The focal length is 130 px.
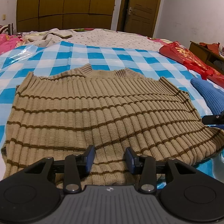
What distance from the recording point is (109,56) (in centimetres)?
43.4

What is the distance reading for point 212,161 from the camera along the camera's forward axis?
0.152 m

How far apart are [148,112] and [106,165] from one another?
0.107 m

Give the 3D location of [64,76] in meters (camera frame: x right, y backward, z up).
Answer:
(-0.102, -0.256, 0.077)

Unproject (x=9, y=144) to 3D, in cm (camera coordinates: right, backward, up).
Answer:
(-12.0, -11.1, -3.6)

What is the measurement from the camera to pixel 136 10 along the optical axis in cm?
206.3

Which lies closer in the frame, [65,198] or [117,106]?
[65,198]

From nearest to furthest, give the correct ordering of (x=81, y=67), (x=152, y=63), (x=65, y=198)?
(x=65, y=198)
(x=81, y=67)
(x=152, y=63)

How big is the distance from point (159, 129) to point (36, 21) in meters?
2.420

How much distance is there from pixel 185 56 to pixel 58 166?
2.458 ft

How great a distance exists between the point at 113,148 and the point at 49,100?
0.121 meters

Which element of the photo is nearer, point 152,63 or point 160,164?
point 160,164

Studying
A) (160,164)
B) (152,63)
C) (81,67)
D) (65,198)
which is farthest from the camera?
(152,63)

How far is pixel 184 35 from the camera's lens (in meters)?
1.795

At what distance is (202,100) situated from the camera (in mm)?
309

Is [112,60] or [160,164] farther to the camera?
[112,60]

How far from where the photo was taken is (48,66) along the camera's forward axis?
324 millimetres

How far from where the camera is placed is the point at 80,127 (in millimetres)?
160

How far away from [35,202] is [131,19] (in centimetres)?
300.4

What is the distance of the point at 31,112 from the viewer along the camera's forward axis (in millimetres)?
157

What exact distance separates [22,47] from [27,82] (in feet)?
1.207

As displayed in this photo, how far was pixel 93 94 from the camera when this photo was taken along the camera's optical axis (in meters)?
0.220

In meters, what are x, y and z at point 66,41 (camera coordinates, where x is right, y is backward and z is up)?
(-0.192, -0.468, 0.308)
